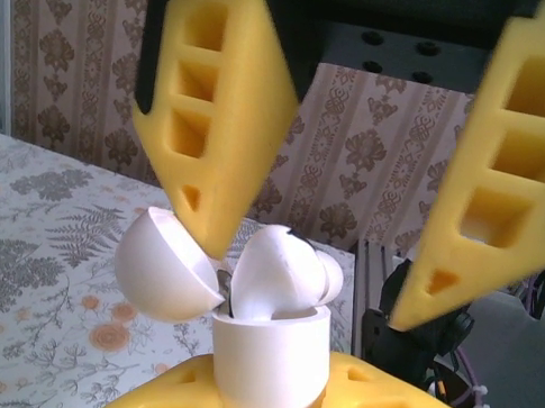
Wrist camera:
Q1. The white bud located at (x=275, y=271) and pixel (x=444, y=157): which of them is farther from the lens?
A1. Pixel (x=444, y=157) lies farther out.

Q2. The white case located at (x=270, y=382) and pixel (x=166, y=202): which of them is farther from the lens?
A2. Pixel (x=166, y=202) lies farther out.

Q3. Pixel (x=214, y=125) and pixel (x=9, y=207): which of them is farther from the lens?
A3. Pixel (x=9, y=207) lies farther out.

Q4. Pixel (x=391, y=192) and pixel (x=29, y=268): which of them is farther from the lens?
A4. Pixel (x=391, y=192) lies farther out.

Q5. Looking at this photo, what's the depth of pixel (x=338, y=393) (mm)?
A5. The camera is 71 millimetres from pixel (x=338, y=393).

